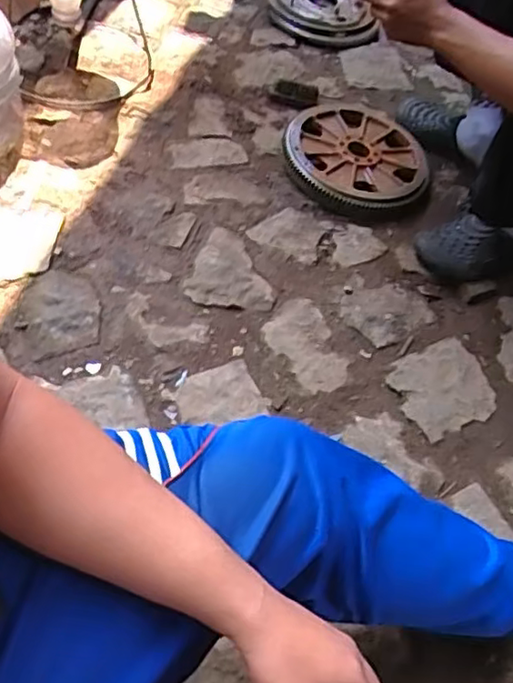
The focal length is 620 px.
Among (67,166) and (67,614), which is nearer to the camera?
(67,614)

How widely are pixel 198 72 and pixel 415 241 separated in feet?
2.29

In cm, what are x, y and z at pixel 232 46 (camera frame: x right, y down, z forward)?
(-6.1, -74.2, 154.5)

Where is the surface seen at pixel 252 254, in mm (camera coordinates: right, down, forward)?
(-8, -167, 1183)

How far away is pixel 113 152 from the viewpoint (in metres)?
1.28

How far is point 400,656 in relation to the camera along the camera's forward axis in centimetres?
80.7

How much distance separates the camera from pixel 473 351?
1.09m

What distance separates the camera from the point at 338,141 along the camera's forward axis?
4.260 ft

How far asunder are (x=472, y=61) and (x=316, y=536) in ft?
2.20

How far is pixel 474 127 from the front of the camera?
127.0 cm

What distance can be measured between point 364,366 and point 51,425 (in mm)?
696

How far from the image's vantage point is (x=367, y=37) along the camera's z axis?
154.5 cm

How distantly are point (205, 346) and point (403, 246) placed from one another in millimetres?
451

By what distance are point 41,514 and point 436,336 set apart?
82.7 centimetres

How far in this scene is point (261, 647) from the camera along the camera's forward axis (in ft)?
1.49

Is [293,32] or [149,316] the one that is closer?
[149,316]

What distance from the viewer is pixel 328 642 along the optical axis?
480 millimetres

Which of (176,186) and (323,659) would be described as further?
(176,186)

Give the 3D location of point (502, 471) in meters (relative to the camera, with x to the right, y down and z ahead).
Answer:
(0.384, 0.203, 0.971)

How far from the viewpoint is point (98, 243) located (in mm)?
1170

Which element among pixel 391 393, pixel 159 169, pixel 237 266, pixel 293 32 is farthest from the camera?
pixel 293 32

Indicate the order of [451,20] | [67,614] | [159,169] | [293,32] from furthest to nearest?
[293,32], [159,169], [451,20], [67,614]

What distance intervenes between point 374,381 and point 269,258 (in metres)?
0.31
